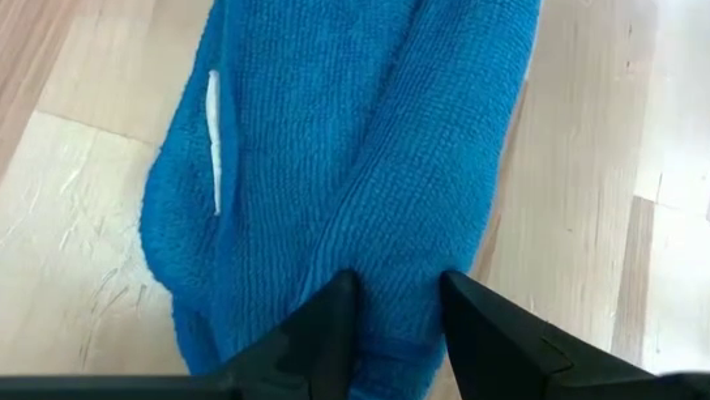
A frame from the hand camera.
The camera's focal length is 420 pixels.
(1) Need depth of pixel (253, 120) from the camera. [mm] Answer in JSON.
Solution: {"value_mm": 106}
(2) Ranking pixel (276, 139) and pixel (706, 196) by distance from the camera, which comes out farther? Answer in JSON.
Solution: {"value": "pixel (706, 196)"}
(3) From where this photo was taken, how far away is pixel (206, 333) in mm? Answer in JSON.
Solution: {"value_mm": 103}
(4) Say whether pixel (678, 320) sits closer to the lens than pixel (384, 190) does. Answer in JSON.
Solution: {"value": false}
